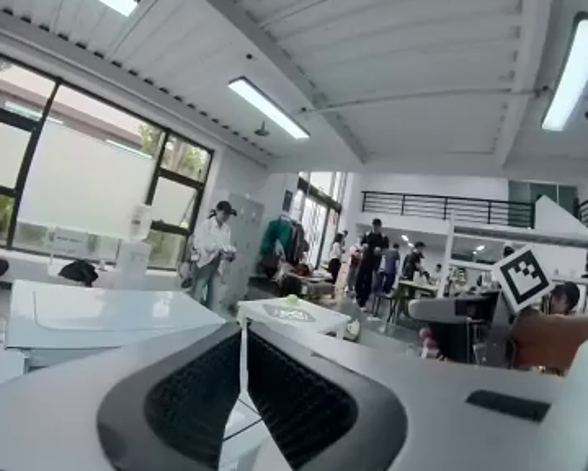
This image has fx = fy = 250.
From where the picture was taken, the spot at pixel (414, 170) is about 3.4 metres away.
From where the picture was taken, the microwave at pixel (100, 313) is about 0.4 metres away.
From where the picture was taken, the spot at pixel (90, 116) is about 2.3 metres away.
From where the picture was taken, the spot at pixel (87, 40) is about 1.6 metres away.
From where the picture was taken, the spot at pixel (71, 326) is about 0.3 metres away.
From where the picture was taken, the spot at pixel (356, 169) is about 3.9 metres away.
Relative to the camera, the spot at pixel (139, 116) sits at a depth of 2.8 metres.
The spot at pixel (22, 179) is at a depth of 1.7 metres.
